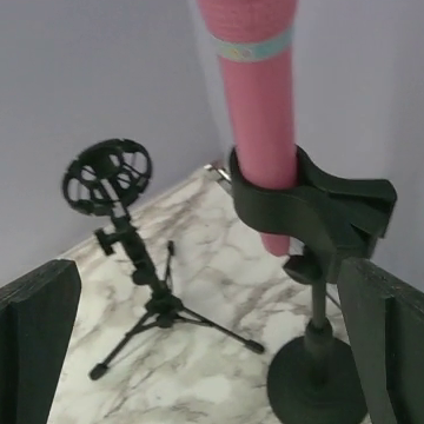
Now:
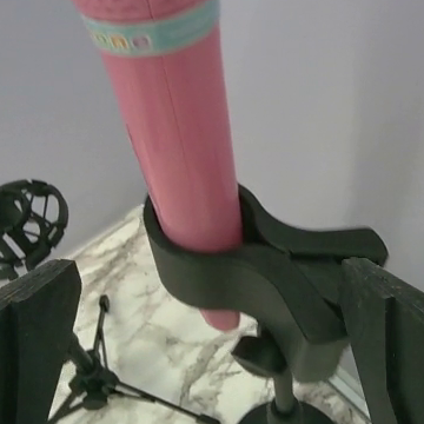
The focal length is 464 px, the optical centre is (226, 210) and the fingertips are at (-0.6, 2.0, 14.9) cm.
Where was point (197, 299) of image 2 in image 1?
[260, 224]
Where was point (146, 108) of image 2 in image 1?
[245, 94]
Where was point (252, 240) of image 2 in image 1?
[303, 183]
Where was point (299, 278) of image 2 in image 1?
[334, 210]
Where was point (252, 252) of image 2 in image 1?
[303, 191]
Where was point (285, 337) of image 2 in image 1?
[322, 252]
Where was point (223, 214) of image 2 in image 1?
[284, 165]
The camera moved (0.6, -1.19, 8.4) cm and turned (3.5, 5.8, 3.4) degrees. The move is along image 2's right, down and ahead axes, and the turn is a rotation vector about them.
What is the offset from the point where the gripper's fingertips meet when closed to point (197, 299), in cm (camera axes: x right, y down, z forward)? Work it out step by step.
In image 1: (260, 224)
Lens distortion: small
Without the rotation = (260, 224) rotated by (-3.5, -5.8, -3.4) degrees = (215, 252)
Shift in y = 252 - 299 = -47 px
Pixels from centre = 252 - 210 = 42 px
Depth = (focal length · move down - pixels from centre · move ahead) / shift = (464 · (-1.19) - 42 · 8.4) / (-47) = (-552.16 - 352.8) / (-47) = -904.96 / (-47) = 19.3 cm
Right of the camera = (x - centre x) · depth / focal length = (197 - 226) · 19.3 / 464 = -1.2 cm
Down from the camera = (y - centre y) · depth / focal length = (299 - 210) · 19.3 / 464 = 3.7 cm
From the fingertips = (right, down, depth) - fingertips = (-1.2, 3.7, 19.3) - (-0.6, 2.0, 14.9) = (-0.6, 1.7, 4.4) cm
Between the fingers? no
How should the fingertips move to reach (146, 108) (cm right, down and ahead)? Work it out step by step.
In image 1: (245, 94)
Lens distortion: small
Without the rotation = (245, 94) rotated by (-3.5, -5.8, -3.4) degrees = (192, 124)
Shift in x = 192 - 146 = 46 px
Pixels from centre = 192 - 226 = -34 px
Depth = (focal length · move right - pixels from centre · move ahead) / shift = (464 · 0.6 - (-34) · 8.4) / 46 = (278.4 - (-285.6)) / 46 = 564 / 46 = 12.3 cm
Right of the camera = (x - centre x) · depth / focal length = (146 - 226) · 12.3 / 464 = -2.1 cm
Down from the camera = (y - centre y) · depth / focal length = (108 - 210) · 12.3 / 464 = -2.7 cm
From the fingertips = (right, down, depth) - fingertips = (-2.1, -2.7, 12.3) - (-0.6, 2.0, 14.9) = (-1.5, -4.7, -2.6) cm
Between the fingers? no
